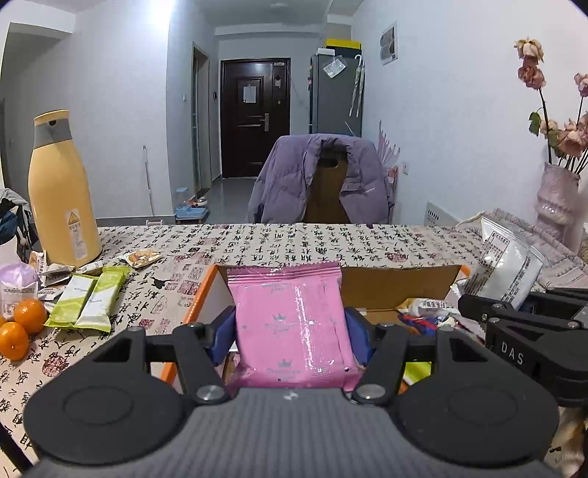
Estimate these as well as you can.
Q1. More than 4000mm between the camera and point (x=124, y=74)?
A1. No.

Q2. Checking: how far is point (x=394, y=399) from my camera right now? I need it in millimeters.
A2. 57mm.

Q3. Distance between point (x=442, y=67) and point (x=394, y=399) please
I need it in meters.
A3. 1.692m.

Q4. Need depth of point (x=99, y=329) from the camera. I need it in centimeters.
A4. 27.6cm.

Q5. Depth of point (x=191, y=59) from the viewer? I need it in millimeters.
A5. 2640mm.

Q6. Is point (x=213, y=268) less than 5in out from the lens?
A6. No.

